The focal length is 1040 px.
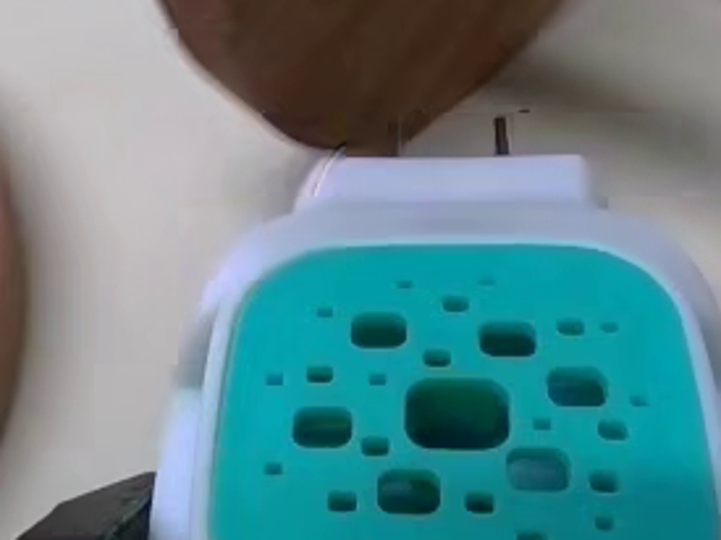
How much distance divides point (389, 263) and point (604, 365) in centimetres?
2.2

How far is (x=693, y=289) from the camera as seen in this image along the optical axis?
3.85 inches

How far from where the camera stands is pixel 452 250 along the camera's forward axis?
9.8 centimetres

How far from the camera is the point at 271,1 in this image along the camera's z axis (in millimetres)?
116

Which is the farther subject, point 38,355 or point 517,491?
point 38,355

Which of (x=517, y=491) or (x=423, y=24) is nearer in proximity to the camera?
(x=517, y=491)

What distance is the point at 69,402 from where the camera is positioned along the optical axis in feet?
0.419

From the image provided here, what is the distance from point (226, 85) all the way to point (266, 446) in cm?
5.6

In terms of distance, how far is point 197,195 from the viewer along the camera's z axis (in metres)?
0.150

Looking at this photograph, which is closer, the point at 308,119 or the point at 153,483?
the point at 153,483

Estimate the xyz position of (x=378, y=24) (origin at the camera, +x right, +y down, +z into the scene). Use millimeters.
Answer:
(2, -30, 131)

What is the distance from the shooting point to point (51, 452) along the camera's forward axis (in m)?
0.123

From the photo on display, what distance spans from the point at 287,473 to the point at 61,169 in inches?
3.52

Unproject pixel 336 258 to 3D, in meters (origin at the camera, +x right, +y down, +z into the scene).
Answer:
(-0.002, -0.001, 0.097)

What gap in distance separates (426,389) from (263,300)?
17 millimetres

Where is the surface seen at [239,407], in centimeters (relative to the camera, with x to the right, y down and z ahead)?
(-1.0, 1.2, 8.6)

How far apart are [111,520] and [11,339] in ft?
0.181

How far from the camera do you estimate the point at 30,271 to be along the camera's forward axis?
142mm

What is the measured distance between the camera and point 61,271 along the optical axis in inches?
5.58

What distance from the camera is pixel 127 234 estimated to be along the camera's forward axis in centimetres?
14.6
